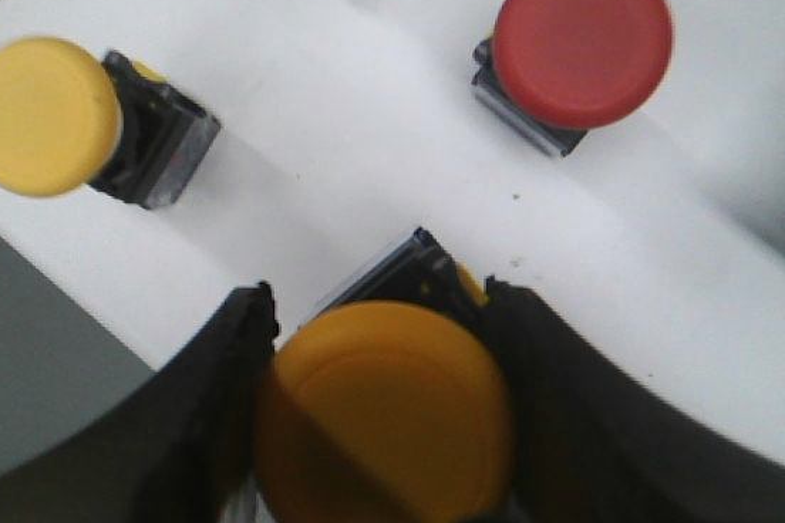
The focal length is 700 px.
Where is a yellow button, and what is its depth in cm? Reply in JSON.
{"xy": [41, 107], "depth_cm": 16.6}
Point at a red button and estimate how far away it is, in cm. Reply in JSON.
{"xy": [582, 39], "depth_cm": 15.4}
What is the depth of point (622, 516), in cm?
7.0
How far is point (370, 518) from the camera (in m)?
0.096
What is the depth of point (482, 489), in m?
0.097
